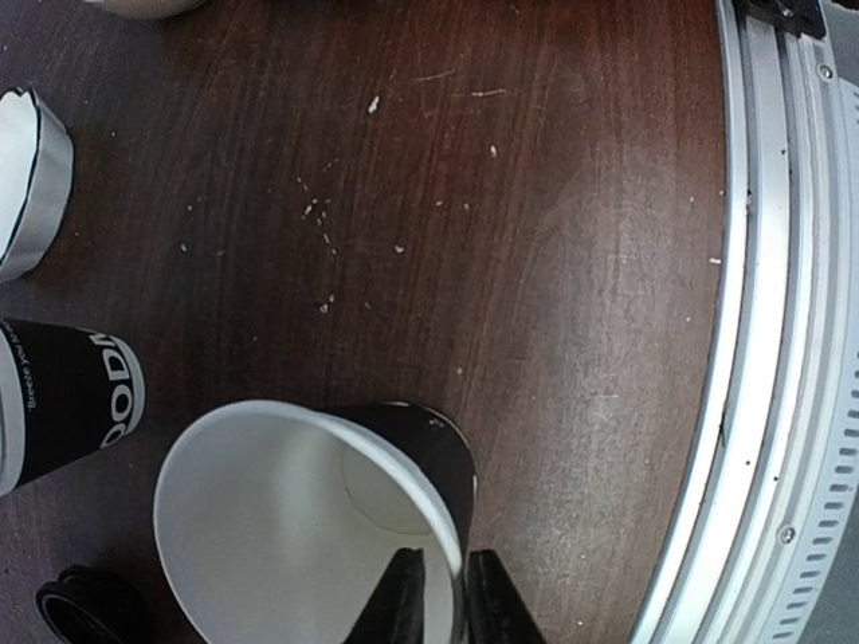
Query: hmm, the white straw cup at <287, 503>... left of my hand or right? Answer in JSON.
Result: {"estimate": "left"}
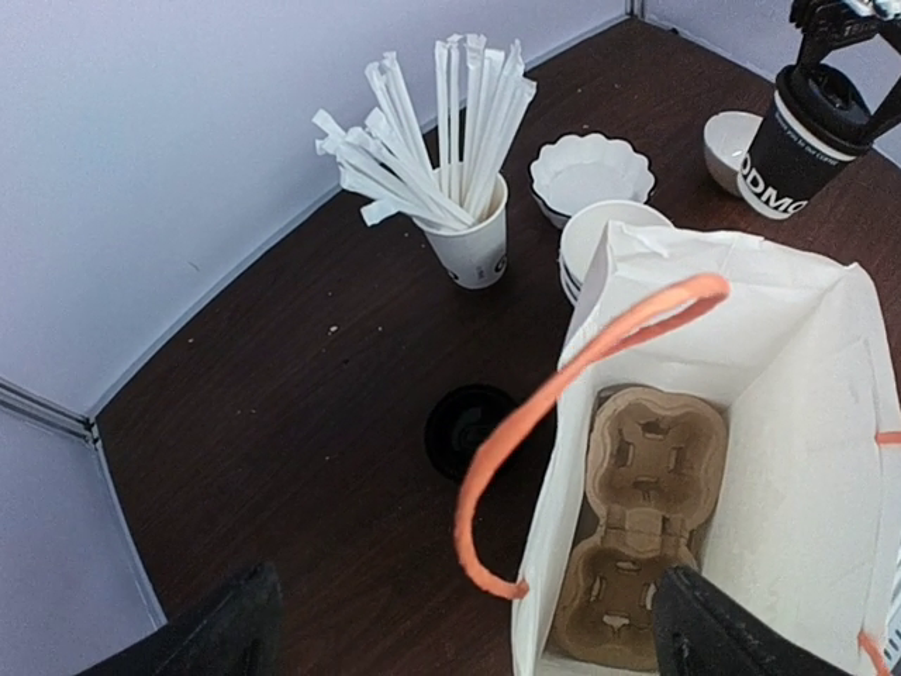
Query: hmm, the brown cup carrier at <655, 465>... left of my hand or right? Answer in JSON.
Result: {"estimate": "right"}
